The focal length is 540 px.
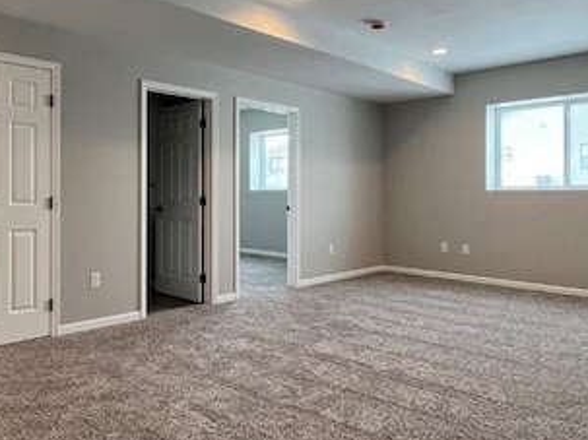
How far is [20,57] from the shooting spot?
3868 millimetres

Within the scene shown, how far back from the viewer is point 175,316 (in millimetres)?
4923

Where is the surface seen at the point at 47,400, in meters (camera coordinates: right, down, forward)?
(-1.37, 0.99, 2.92)

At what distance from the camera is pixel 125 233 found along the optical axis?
469cm

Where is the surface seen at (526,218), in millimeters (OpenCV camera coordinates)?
(2656, -48, 6654)

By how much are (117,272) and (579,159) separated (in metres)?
5.16

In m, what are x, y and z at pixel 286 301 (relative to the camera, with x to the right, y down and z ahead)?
(-0.12, 0.84, 5.76)

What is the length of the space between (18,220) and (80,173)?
64 cm

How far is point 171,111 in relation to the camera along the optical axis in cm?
586

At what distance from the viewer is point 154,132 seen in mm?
6124

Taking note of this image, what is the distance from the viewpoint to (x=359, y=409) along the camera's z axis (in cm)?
297

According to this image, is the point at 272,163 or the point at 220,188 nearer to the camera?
the point at 220,188

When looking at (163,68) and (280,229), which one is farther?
(280,229)

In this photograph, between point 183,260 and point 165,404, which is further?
point 183,260

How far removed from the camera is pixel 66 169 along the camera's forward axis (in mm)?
4245

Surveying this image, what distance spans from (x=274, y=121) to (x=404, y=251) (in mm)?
3201

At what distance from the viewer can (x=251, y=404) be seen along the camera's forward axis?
9.77ft

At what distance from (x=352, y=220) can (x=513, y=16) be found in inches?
133

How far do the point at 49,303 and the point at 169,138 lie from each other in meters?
2.42

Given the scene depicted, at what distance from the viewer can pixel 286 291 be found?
631cm

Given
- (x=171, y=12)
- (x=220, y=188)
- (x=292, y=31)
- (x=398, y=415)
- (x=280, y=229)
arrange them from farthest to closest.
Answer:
(x=280, y=229), (x=220, y=188), (x=292, y=31), (x=171, y=12), (x=398, y=415)

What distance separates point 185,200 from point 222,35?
6.72 ft

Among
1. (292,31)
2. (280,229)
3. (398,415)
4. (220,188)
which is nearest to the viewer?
(398,415)
